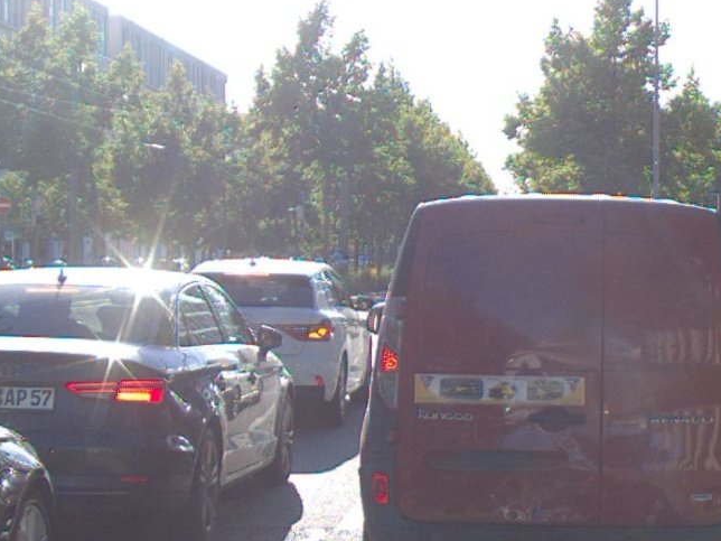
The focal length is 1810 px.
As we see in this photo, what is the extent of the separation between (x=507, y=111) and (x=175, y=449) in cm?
6109

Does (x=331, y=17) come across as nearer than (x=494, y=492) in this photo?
No

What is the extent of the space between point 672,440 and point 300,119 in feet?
203

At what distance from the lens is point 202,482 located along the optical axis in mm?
9583

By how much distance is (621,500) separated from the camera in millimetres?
7396

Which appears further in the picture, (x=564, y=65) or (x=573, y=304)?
(x=564, y=65)

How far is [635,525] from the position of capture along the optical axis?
7.38 m

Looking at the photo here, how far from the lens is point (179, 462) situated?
9239 mm

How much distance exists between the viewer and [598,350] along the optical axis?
7.41m

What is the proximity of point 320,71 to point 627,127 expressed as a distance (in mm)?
11653

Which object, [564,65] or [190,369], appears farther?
[564,65]

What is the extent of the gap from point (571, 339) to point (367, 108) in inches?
2421

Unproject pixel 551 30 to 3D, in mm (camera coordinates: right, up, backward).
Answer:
(7291, 8755, -68896)

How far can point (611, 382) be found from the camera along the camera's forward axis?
7.38m

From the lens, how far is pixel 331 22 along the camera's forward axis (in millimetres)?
69950

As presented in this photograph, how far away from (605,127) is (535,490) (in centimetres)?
5983

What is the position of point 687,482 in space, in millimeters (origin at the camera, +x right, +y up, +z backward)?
(1344, -833, -7370)

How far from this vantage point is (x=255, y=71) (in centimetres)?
7083

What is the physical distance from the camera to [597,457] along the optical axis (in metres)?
7.52

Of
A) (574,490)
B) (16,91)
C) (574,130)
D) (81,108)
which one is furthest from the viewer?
(81,108)

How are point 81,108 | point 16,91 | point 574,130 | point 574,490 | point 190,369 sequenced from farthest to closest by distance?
1. point 81,108
2. point 16,91
3. point 574,130
4. point 190,369
5. point 574,490

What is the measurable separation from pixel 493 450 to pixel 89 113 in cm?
6453

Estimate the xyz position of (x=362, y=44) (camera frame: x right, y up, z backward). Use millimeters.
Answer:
(69, 8220, -69603)
